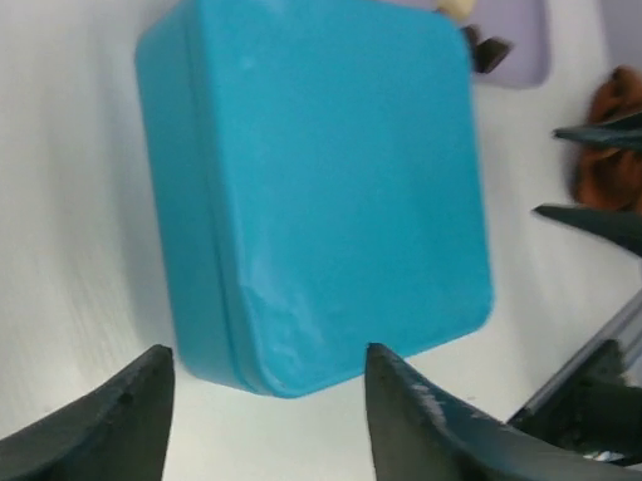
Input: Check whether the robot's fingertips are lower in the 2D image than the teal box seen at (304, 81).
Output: Yes.
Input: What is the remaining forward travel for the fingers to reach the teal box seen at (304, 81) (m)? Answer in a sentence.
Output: In the pointing direction, the distance still to close between the jaws and the teal box seen at (304, 81) is 0.143 meters.
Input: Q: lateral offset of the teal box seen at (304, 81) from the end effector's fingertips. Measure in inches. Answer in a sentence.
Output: Centering the tool tip on the teal box seen at (304, 81) calls for a sideways translation of 0.6 inches to the right.
